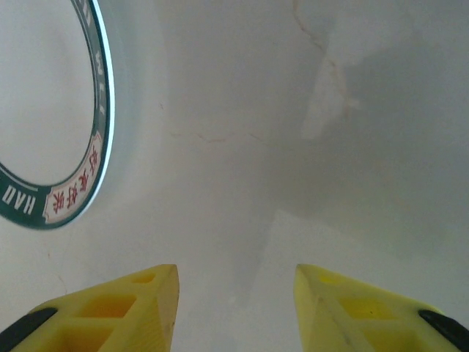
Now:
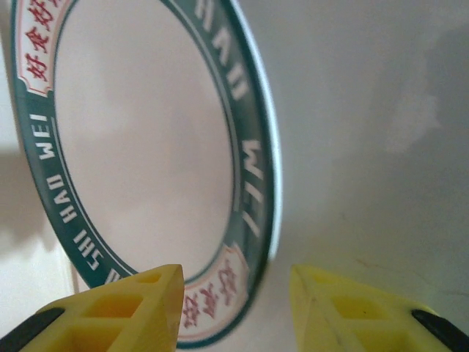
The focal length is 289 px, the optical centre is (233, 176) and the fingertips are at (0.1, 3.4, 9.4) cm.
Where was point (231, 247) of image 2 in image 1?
[95, 135]
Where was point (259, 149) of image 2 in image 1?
[102, 56]
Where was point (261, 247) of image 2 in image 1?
[105, 120]
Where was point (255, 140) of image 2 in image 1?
[99, 50]
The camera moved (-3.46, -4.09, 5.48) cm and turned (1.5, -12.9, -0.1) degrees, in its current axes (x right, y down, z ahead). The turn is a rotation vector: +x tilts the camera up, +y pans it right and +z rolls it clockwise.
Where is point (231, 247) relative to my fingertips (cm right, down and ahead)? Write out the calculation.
In image 1: (95, 135)
Lens distortion: small
With the camera's turn undone = (95, 135) rotated by (-1.5, 12.9, 0.1) degrees = (169, 145)
Shift in y = 145 - 247 = -102 px
Pixels from centre = 145 - 176 = -31 px
Depth = (focal length · move down - pixels from centre · move ahead) / shift = (289 · (-4.09) - (-31) · 5.48) / (-102) = (-1182.01 - (-169.88)) / (-102) = -1012.13 / (-102) = 9.9 cm
Right of the camera = (x - centre x) · depth / focal length = (231 - 233) · 9.9 / 289 = -0.1 cm
Down from the camera = (y - centre y) · depth / focal length = (247 - 176) · 9.9 / 289 = 2.4 cm
From the fingertips = (right, down, depth) - fingertips = (-0.1, 2.4, 9.9) - (0.1, 3.4, 9.4) = (-0.2, -1.0, 0.5) cm
Would the fingertips close on that exact spot? maybe
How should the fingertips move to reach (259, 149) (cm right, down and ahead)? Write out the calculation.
In image 1: (102, 56)
Lens distortion: small
With the camera's turn undone = (102, 56) rotated by (-1.5, 12.9, 0.1) degrees = (175, 73)
Shift in x = 175 - 259 = -84 px
Pixels from centre = 175 - 233 = -58 px
Depth = (focal length · move right - pixels from centre · move ahead) / shift = (289 · (-3.46) - (-58) · 5.48) / (-84) = (-999.94 - (-317.84)) / (-84) = -682.1 / (-84) = 8.1 cm
Right of the camera = (x - centre x) · depth / focal length = (259 - 233) · 8.1 / 289 = 0.7 cm
Down from the camera = (y - centre y) · depth / focal length = (149 - 176) · 8.1 / 289 = -0.8 cm
From the fingertips = (right, down, depth) - fingertips = (0.7, -0.8, 8.1) - (0.1, 3.4, 9.4) = (0.6, -4.2, -1.3) cm
Would the fingertips close on that exact spot? no
